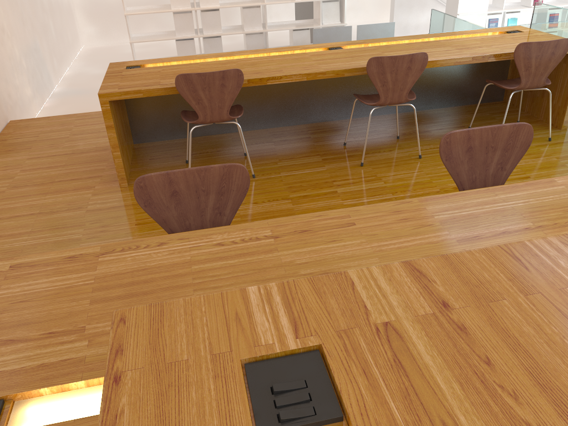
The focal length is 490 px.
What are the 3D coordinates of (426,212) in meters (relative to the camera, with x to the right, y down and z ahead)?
(0.44, 0.00, 1.52)

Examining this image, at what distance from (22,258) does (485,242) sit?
4.28 feet

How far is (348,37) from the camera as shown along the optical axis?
5.63 metres

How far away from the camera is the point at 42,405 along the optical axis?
3.23 ft

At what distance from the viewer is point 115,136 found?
2.93 m

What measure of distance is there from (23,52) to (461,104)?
5236mm

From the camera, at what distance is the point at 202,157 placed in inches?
136

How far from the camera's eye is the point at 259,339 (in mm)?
564

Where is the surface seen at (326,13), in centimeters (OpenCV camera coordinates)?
(58, -269, 664)

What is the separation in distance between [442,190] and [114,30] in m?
8.97

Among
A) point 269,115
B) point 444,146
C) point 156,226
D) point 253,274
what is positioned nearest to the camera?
point 253,274

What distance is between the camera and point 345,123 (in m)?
3.90

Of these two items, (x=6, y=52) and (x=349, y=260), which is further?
(x=6, y=52)

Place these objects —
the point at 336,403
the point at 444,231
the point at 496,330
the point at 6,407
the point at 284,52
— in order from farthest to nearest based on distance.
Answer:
the point at 284,52, the point at 444,231, the point at 6,407, the point at 496,330, the point at 336,403

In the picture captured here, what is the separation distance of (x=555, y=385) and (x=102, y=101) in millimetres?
2791

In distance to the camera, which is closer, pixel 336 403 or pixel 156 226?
pixel 336 403

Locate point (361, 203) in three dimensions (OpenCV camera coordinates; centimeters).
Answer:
(44, -5, 279)

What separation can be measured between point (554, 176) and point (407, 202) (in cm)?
188

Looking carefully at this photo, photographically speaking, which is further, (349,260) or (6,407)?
(349,260)

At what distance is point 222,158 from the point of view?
3425mm

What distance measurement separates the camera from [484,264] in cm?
67

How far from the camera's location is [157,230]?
104 inches

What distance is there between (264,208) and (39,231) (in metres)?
1.23
